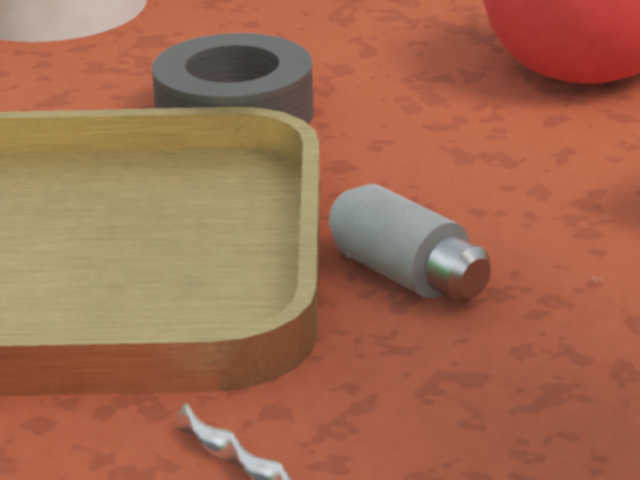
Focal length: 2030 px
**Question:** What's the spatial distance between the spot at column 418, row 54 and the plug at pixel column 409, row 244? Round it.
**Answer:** roughly 18 cm

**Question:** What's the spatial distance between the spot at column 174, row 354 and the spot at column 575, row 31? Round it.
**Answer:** roughly 21 cm

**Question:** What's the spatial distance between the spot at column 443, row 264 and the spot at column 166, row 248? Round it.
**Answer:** roughly 9 cm

